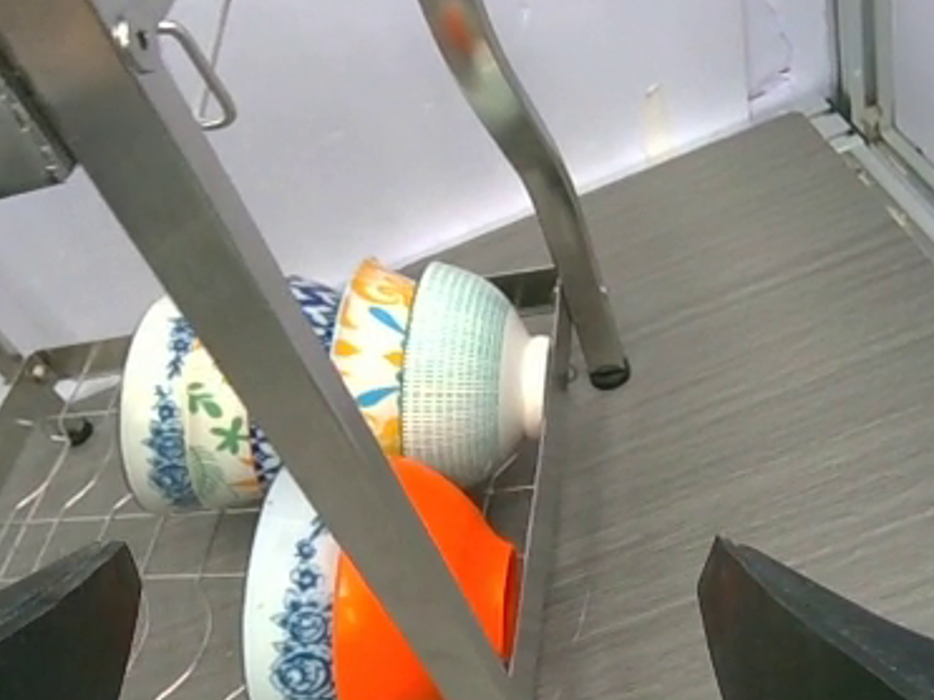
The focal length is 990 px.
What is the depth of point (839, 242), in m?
0.56
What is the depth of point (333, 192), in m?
0.67
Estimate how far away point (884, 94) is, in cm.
65.0
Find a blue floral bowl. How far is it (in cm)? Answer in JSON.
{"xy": [288, 587], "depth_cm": 36.1}
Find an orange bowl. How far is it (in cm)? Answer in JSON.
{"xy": [388, 693], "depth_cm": 36.6}
